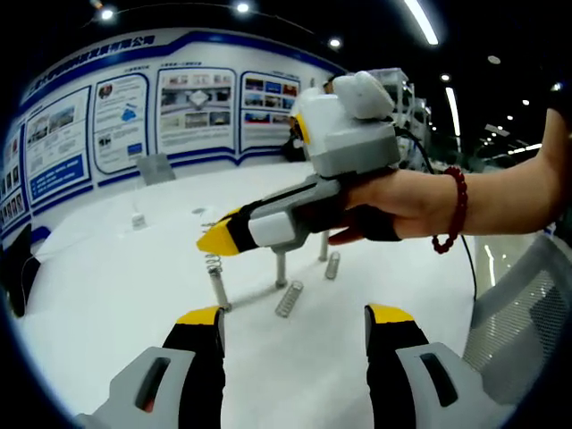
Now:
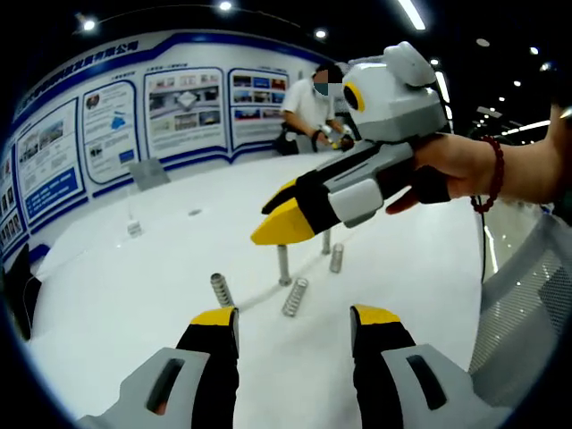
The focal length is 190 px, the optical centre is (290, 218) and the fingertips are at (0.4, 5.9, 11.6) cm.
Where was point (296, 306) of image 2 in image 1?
[290, 307]
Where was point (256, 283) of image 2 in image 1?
[253, 283]
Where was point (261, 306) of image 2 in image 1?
[255, 305]
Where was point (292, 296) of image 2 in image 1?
[286, 298]
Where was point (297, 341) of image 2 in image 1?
[290, 341]
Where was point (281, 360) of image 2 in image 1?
[272, 357]
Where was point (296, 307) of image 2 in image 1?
[289, 308]
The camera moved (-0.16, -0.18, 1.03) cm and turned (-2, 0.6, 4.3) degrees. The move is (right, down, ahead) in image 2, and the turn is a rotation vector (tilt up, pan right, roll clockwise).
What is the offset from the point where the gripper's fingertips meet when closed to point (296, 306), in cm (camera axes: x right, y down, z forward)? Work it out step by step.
Match in image 1: (290, 307)
Lens distortion: small
Corrected for the turn = (290, 307) rotated by (2, -0.6, -4.3) degrees = (294, 299)
Shift in y = 299 - 306 = -7 px, too small to triangulate
Depth ≈ 19.4 cm
Right of the camera ≈ 0.7 cm
Down from the camera ≈ 9.7 cm
Offset = (right, down, depth) - fingertips = (0.7, 9.7, 19.4) - (0.4, 5.9, 11.6) = (0.3, 3.8, 7.8) cm
Between the fingers? no
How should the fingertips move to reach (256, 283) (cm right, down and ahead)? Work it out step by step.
Match in image 1: (253, 283)
Lens distortion: small
Corrected for the turn = (253, 283) rotated by (2, -0.6, -4.3) degrees = (256, 278)
Shift in y = 278 - 283 = -5 px, too small to triangulate
Depth ≈ 23.7 cm
Right of the camera ≈ -4.5 cm
Down from the camera ≈ 8.6 cm
Offset = (right, down, depth) - fingertips = (-4.5, 8.6, 23.7) - (0.4, 5.9, 11.6) = (-4.9, 2.7, 12.1) cm
Between the fingers? no
